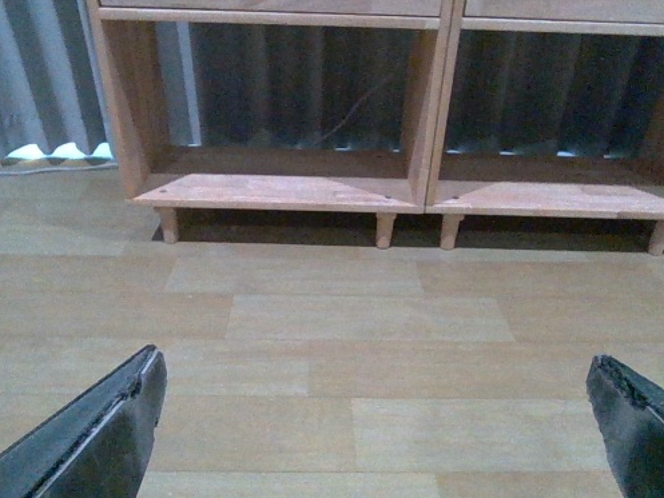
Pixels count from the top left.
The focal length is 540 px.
Prompt: How far off is the wood-pattern floor @ (329, 333) from the point at (360, 319)?
Response: 6.9 cm

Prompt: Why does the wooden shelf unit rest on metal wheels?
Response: It doesn't rest on metal wheels; it stands on short wooden legs.

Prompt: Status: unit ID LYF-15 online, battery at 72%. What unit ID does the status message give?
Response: LYF-15

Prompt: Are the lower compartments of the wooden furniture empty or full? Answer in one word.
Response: Empty

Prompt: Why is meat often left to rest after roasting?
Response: Resting lets the juices settle back through the meat, so less runs out when it is carved.

Prompt: Relative to the camera, is the point at (414, 91) nearer than the wood-pattern floor @ (329, 333)?
Response: no

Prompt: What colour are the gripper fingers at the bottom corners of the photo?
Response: Dark grey or black

